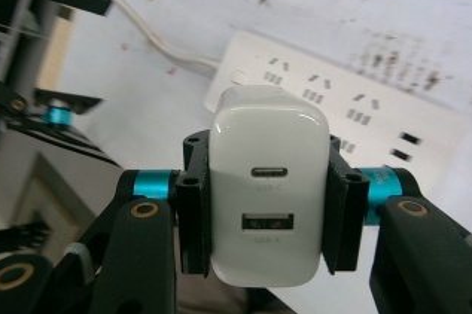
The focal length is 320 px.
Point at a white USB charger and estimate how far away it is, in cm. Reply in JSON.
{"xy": [268, 189], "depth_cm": 8.6}
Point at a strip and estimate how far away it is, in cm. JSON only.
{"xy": [341, 110], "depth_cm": 26.7}
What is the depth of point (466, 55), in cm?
24.9
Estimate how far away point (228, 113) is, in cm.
8.2
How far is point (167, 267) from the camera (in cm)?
5.5
